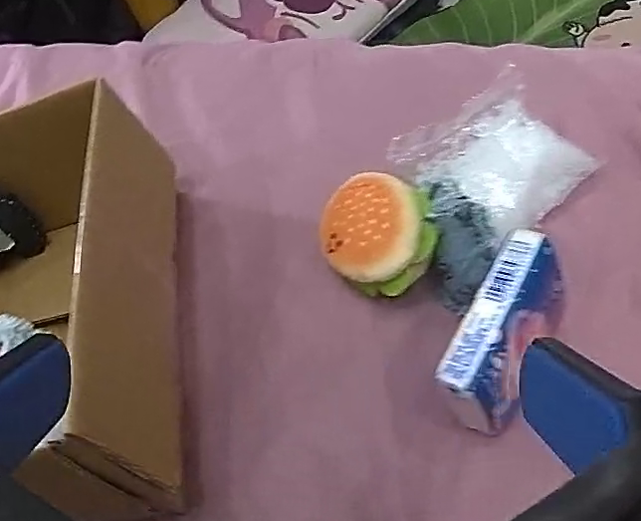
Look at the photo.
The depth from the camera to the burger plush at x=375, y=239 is 31.9 centimetres.
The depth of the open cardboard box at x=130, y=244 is 32.1 centimetres.
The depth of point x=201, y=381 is 34.4 centimetres.
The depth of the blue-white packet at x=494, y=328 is 26.8 centimetres.
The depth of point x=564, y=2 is 100.4 centimetres.
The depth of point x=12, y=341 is 30.8 centimetres.
